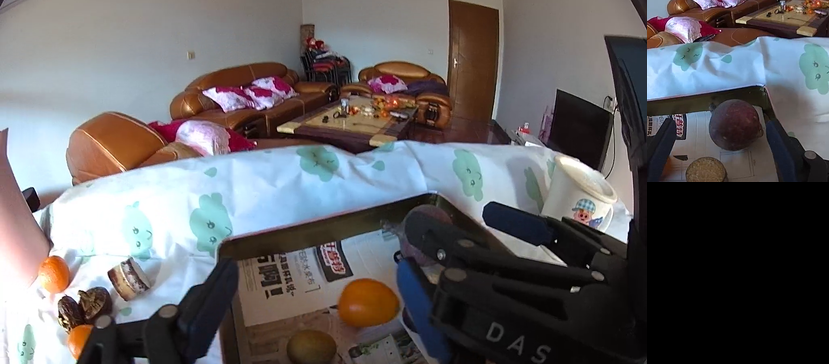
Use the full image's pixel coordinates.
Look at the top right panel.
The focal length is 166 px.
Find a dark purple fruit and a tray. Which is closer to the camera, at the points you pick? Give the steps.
Dark purple fruit: at (735, 124), depth ≈ 13.4 cm
Tray: at (680, 99), depth ≈ 18.7 cm
Compare the depths: 13.4 < 18.7
Answer: dark purple fruit
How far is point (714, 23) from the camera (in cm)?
196.6
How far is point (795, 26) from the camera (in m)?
1.24
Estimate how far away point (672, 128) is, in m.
0.10
